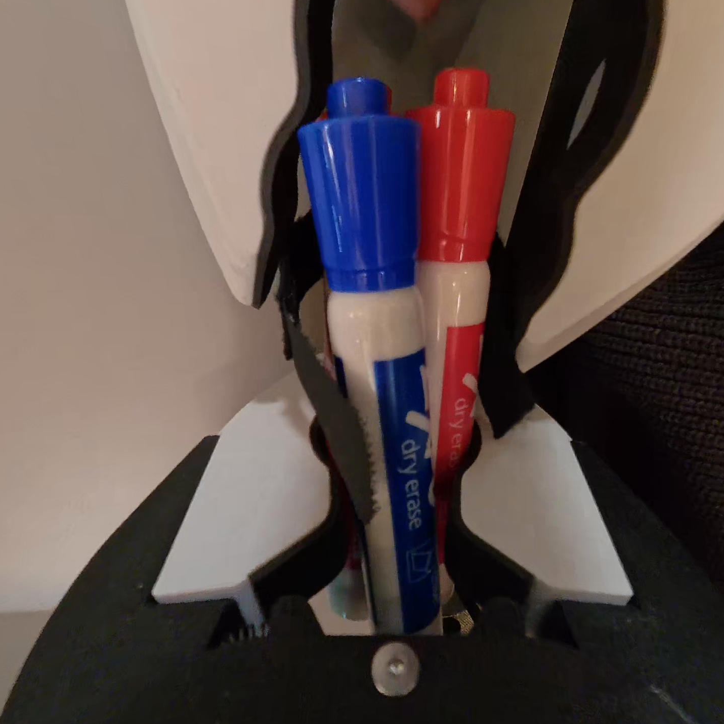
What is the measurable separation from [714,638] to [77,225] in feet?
0.553

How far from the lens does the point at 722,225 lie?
14.5 centimetres

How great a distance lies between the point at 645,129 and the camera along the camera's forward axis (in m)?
0.054

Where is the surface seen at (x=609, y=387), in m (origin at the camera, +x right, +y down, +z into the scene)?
(0.113, 0.013, 0.173)

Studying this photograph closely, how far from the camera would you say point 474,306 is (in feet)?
0.246

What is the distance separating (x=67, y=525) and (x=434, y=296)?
0.148 m

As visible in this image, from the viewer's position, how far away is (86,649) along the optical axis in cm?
5.7

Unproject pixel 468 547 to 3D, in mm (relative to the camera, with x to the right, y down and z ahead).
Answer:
(19, 33, 67)

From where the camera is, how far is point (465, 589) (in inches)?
2.84

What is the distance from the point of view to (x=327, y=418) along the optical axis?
7.5 cm

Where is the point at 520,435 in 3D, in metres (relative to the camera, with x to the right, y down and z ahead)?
(0.037, 0.018, 0.089)

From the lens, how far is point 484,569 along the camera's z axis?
2.57 inches

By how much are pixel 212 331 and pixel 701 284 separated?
7.28 inches

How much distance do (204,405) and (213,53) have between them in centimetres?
10.7

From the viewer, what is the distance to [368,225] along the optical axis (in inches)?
2.45

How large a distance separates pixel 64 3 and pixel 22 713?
151mm

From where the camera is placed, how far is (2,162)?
0.402 feet

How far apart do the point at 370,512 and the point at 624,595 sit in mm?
45
